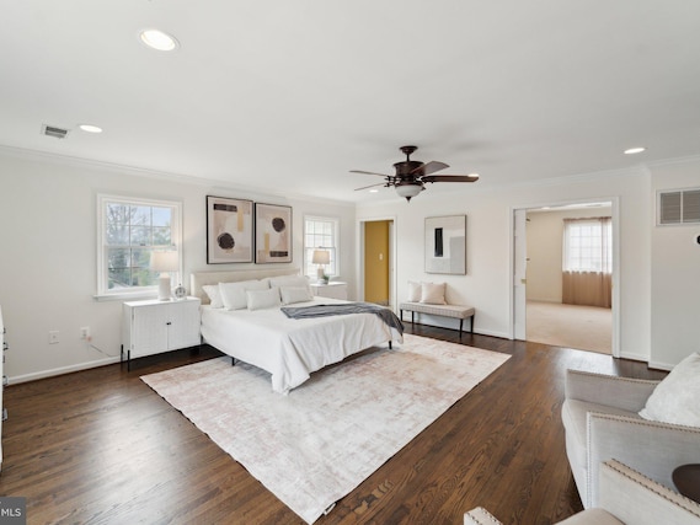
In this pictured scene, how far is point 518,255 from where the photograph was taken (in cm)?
516

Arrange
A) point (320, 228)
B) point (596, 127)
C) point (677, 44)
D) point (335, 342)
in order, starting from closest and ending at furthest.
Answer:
point (677, 44) < point (596, 127) < point (335, 342) < point (320, 228)

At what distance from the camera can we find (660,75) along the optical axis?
80.6 inches

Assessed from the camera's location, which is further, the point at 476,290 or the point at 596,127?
the point at 476,290

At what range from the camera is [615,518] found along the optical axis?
3.85 ft

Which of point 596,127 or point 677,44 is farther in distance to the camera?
point 596,127

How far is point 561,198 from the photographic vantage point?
4.75 metres

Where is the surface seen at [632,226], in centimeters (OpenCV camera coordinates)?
(358, -45, 430)

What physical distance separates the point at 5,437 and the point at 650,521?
12.2 feet

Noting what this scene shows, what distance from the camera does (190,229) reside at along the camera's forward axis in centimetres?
451

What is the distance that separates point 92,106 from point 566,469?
4072 millimetres

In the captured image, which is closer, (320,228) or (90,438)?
(90,438)

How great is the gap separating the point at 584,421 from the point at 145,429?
9.67 ft

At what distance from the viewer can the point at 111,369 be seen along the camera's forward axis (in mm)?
3667

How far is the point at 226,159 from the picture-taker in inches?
144

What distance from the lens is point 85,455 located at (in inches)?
82.8

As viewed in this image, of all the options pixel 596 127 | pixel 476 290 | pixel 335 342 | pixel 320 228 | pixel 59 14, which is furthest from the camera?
pixel 320 228

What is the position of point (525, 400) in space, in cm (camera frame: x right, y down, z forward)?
(164, 129, 312)

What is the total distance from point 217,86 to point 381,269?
6.24 metres

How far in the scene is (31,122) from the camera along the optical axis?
2.52 metres

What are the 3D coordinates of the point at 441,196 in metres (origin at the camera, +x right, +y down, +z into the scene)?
(1.61, -1.19, 5.87)

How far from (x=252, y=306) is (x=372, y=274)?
152 inches

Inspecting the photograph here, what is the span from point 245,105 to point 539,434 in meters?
3.30
